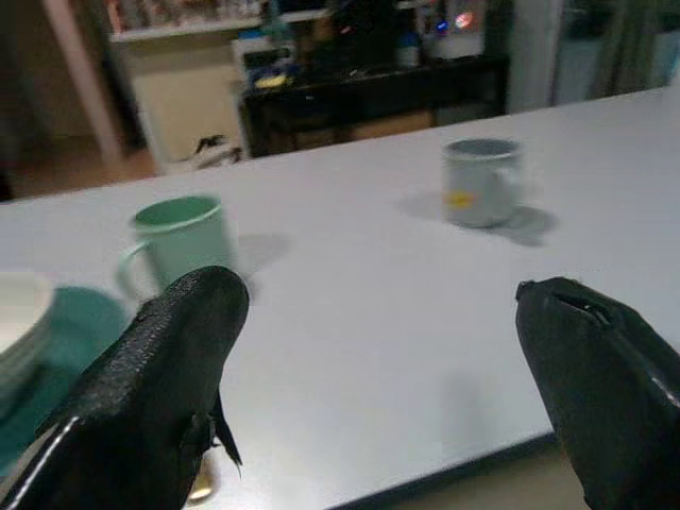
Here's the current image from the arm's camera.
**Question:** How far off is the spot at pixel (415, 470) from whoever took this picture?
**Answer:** 21.9 centimeters

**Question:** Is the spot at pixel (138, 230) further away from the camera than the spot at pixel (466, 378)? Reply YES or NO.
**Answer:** YES

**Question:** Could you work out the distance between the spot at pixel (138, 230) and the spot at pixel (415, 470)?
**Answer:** 26.7 centimeters

